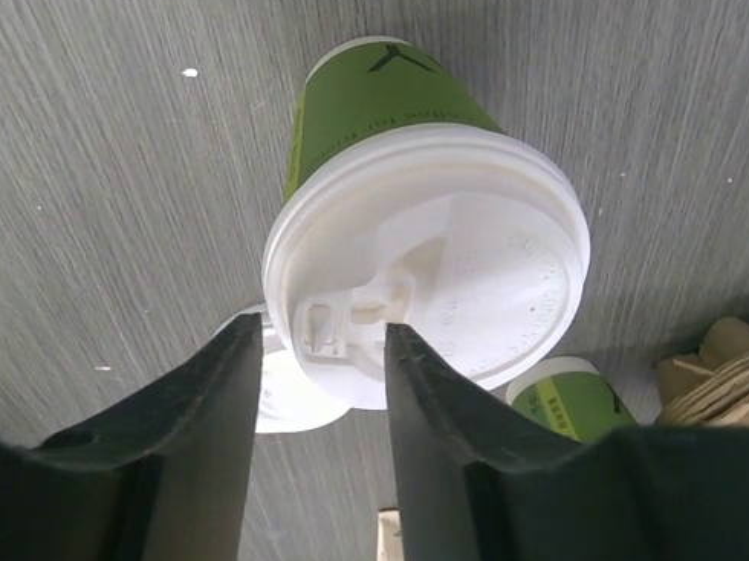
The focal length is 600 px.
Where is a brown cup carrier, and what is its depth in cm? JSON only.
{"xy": [746, 379], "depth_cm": 31.1}
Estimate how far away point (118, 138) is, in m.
0.250
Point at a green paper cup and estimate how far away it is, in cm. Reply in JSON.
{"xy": [563, 392], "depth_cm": 34.7}
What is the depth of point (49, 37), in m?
0.221
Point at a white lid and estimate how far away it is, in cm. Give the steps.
Position in the image: (444, 230)
Opposite edges: (265, 291), (588, 232)
Span in the image = √((588 - 265)² + (291 - 232)²) = 328 px
True span ≈ 8.5 cm
Distance = focal length × true span / span in the image = 600 × 8.5 / 328 = 15.5 cm
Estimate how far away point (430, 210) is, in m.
0.139
